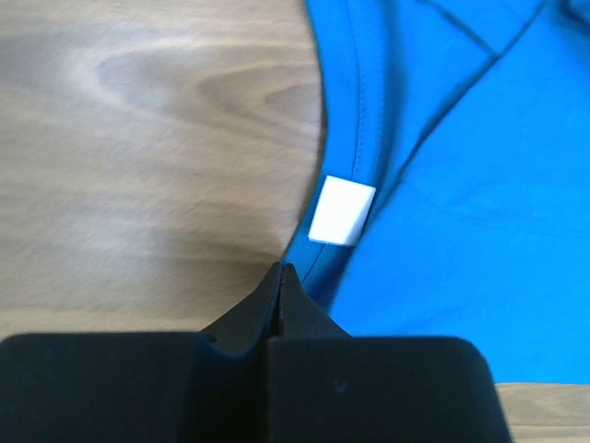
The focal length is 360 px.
After a pan to centre the blue cloth at 457,99 that goes twice as far as needed, on which side of centre does the blue cloth at 457,99 end up, right or left? Left
A vertical line starts at the photo's centre and slides sideways. To cross the blue cloth at 457,99 before reaching a side edge, which way should it slide, right or left? Right
